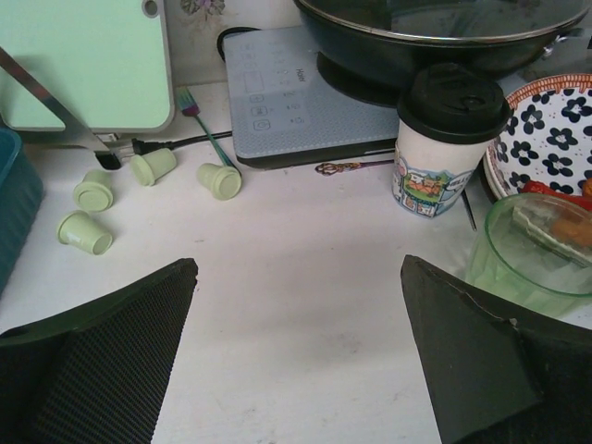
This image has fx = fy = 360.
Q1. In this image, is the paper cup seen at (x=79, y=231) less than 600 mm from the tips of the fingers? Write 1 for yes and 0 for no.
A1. 1

